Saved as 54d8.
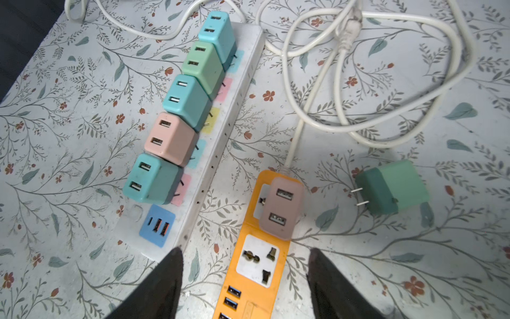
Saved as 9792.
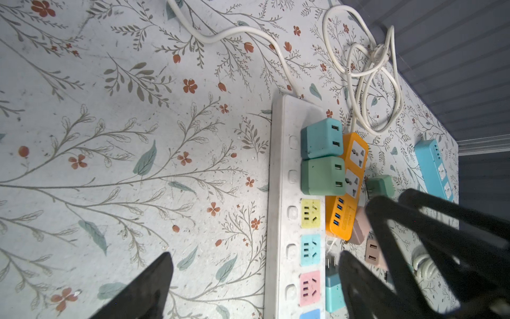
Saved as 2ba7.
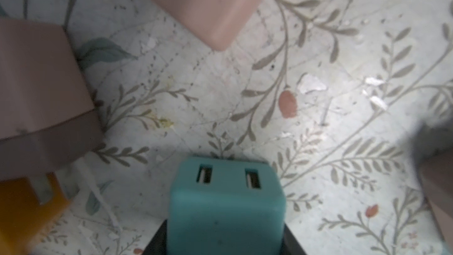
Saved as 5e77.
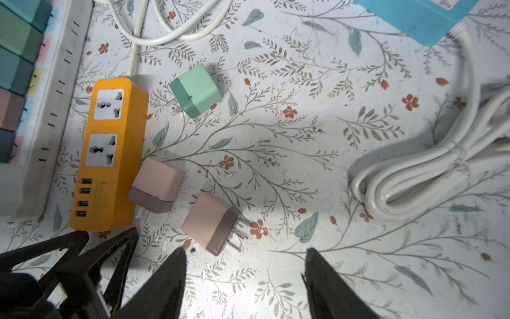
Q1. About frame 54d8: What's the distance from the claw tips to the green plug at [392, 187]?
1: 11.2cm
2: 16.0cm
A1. 2

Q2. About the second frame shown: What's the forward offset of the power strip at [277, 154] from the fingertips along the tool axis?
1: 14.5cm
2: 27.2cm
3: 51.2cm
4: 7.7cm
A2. 1

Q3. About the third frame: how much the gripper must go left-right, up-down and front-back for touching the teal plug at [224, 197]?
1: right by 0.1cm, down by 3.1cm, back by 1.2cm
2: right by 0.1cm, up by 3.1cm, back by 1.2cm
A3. 2

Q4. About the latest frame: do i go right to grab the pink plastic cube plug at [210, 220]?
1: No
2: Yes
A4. 1

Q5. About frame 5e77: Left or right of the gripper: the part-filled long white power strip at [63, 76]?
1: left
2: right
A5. 1

